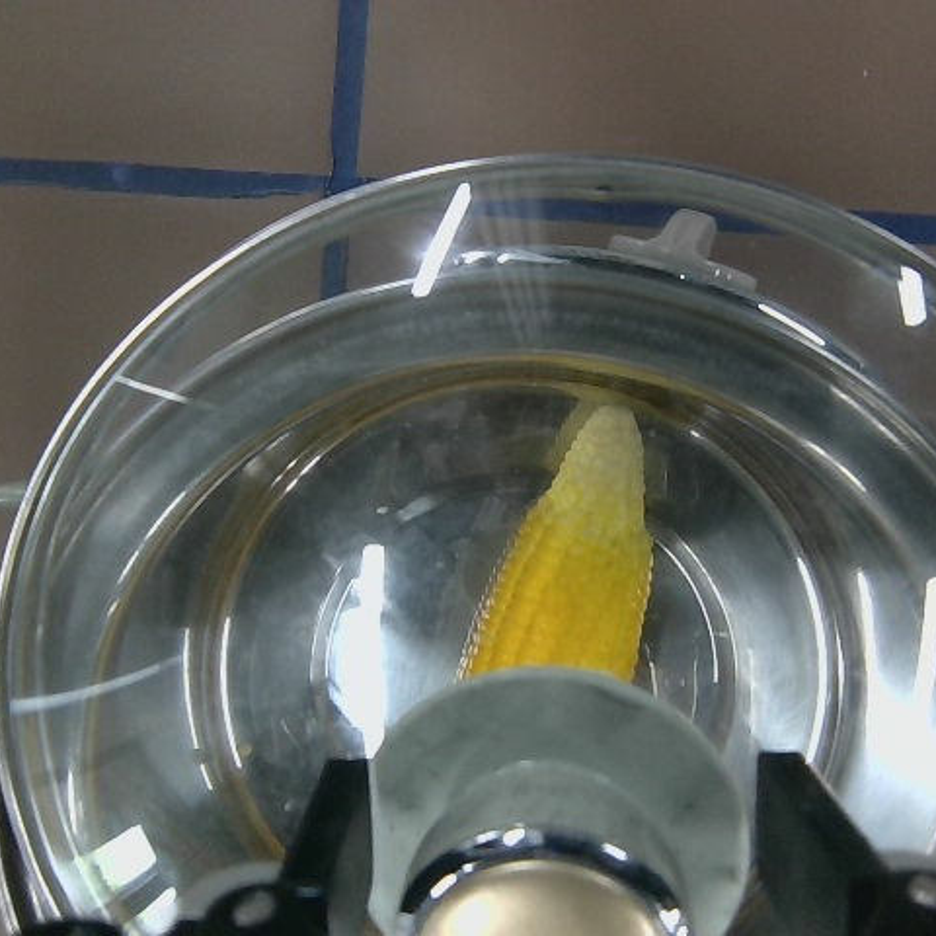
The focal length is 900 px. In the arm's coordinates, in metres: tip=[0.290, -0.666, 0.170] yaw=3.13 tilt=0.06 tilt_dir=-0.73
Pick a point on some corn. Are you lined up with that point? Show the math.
Corn: pixel (568, 568)
Going straight down, the gripper lands at: (562, 800)
Gap right in the image ≈ 0.004 m
Gap up in the image ≈ 0.028 m
Image right, in the arm's axes = (cos(yaw), sin(yaw)) = (cos(3.13), sin(3.13)) = (-1.000, 0.012)
Image up, in the arm's axes = (-sin(yaw), cos(yaw)) = (-0.012, -1.000)
Move = gap right · image right + gap up · image up = 0.004 · (-1.000, 0.012) + 0.028 · (-0.012, -1.000) = (-0.004, -0.028) m
New position = tip + move = (0.290, -0.666) + (-0.004, -0.028) = (0.286, -0.694) m
Length of the move = √((-0.004)² + (-0.028)²) = 0.028 m
Lined up (within 0.02 m)? 0.028 ≥ 0.02, so no
